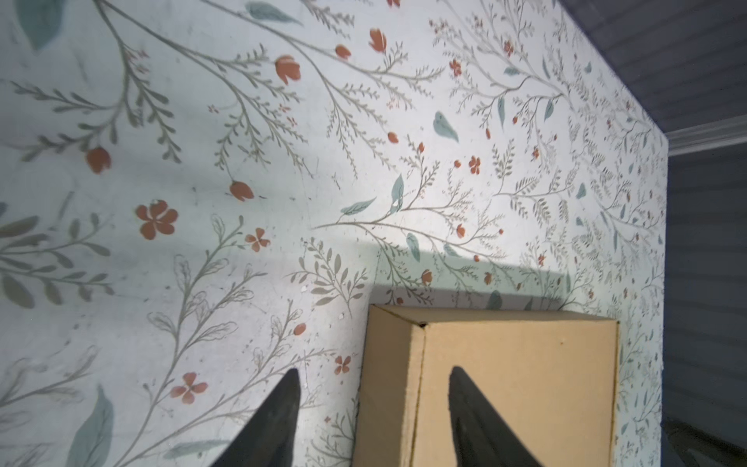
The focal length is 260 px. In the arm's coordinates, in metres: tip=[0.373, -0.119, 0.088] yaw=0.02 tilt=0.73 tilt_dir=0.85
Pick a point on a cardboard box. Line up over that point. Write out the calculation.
Cardboard box: at (538, 360)
Going straight down, the gripper lands at: (305, 329)
Gap right in the picture ~ 0.160 m
Gap up in the picture ~ -0.034 m
Picture right, in the arm's axes = (cos(yaw), sin(yaw)) = (cos(0.02), sin(0.02)) = (1.000, 0.020)
Picture up, in the arm's axes = (-sin(yaw), cos(yaw)) = (-0.020, 1.000)
Move = gap right * picture right + gap up * picture up = 0.160 * (1.000, 0.020) + (-0.034) * (-0.020, 1.000) = (0.161, -0.031) m
Target = tip + move = (0.373, -0.119) + (0.161, -0.031) = (0.534, -0.150) m
Distance to move = sqrt(0.161**2 + (-0.031)**2) = 0.164 m
Lined up before moving (within 0.02 m)? 0.164 >= 0.02, so no
